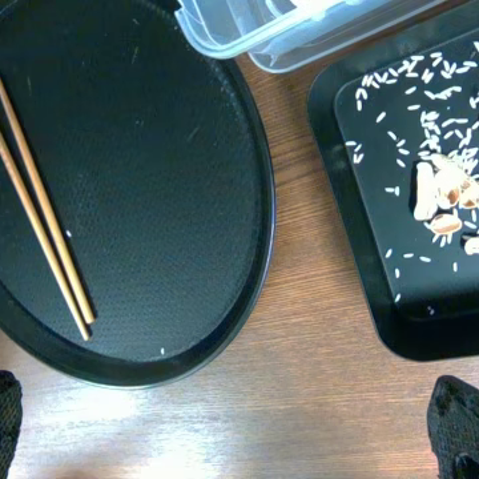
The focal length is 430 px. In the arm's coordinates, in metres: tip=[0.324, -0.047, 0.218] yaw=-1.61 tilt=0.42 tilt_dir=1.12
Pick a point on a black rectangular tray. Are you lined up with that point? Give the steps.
Black rectangular tray: pixel (463, 313)
Spot straight below the gripper: (344, 217)
Gap right in the image ≈ 0.079 m
Gap up in the image ≈ -0.062 m
Image right, in the arm's axes = (cos(yaw), sin(yaw)) = (cos(-1.61), sin(-1.61)) = (-0.039, -0.999)
Image up, in the arm's axes = (-sin(yaw), cos(yaw)) = (0.999, -0.039)
Move = gap right × image right + gap up × image up = 0.079 × (-0.039, -0.999) + (-0.062) × (0.999, -0.039) = (-0.065, -0.077) m
Goal = tip + move = (0.324, -0.047) + (-0.065, -0.077) = (0.259, -0.124) m
Length of the move = √((-0.065)² + (-0.077)²) = 0.101 m
Lined up (within 0.02 m)? 0.101 ≥ 0.02, so no
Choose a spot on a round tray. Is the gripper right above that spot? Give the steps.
Round tray: pixel (141, 124)
Spot straight below the gripper: (344, 217)
Gap right in the image ≈ -0.162 m
Gap up in the image ≈ 0.056 m
Image right, in the arm's axes = (cos(yaw), sin(yaw)) = (cos(-1.61), sin(-1.61)) = (-0.039, -0.999)
Image up, in the arm's axes = (-sin(yaw), cos(yaw)) = (0.999, -0.039)
Move = gap right × image right + gap up × image up = -0.162 × (-0.039, -0.999) + 0.056 × (0.999, -0.039) = (0.062, 0.160) m
Goal = tip + move = (0.324, -0.047) + (0.062, 0.160) = (0.386, 0.113) m
Length of the move = √(0.062² + 0.160²) = 0.172 m
Lined up (within 0.02 m)? 0.172 ≥ 0.02, so no
